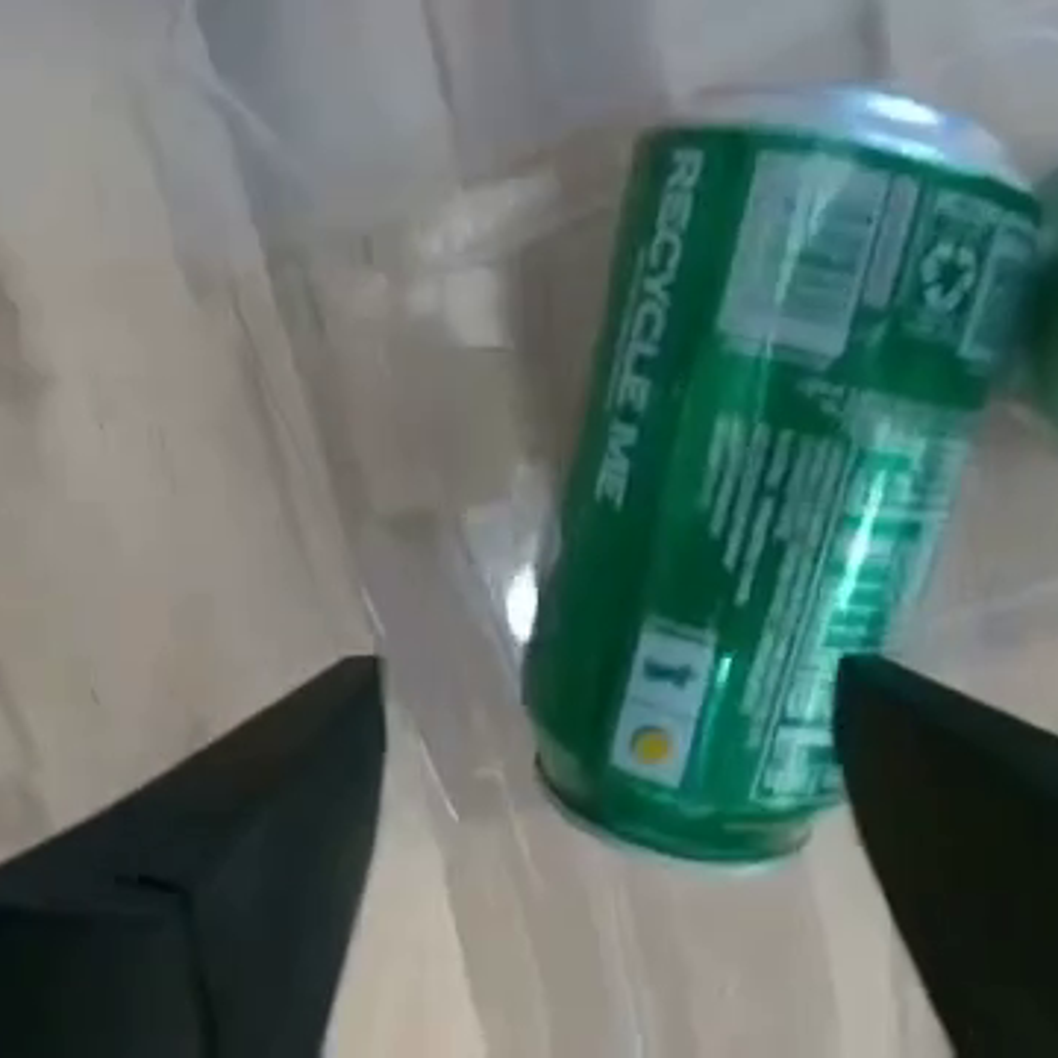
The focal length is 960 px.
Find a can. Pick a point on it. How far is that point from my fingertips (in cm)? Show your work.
Where the fingertips would meet: at (623, 695), depth ≈ 10.9 cm
Can: at (824, 251), depth ≈ 13.1 cm
Ahead = object depth - fingertip depth = 13.1 - 10.9 = 2.2 cm
Right of the fingertips ≈ 3.0 cm
Down from the fingertips ≈ -5.7 cm
Distance = √(ahead² + right² + down²) = √(2.2² + 3.0² + (-5.7)²) = 6.8 cm
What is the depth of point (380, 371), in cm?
20.4
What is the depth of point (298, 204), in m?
0.197
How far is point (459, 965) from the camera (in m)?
0.239
